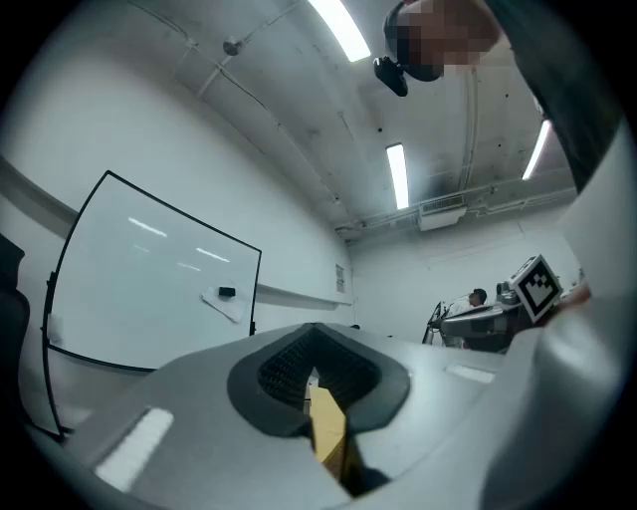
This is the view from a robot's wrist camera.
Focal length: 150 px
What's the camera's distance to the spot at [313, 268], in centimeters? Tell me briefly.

The depth of the spot at [313, 268] is 228.6cm.

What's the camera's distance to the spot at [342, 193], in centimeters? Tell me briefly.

The depth of the spot at [342, 193] is 278.9cm.

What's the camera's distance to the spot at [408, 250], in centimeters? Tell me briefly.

The depth of the spot at [408, 250] is 327.7cm.

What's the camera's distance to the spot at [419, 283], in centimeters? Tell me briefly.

The depth of the spot at [419, 283] is 290.3cm.

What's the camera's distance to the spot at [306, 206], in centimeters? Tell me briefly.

The depth of the spot at [306, 206] is 254.1cm.

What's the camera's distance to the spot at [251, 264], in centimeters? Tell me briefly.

The depth of the spot at [251, 264] is 113.4cm.

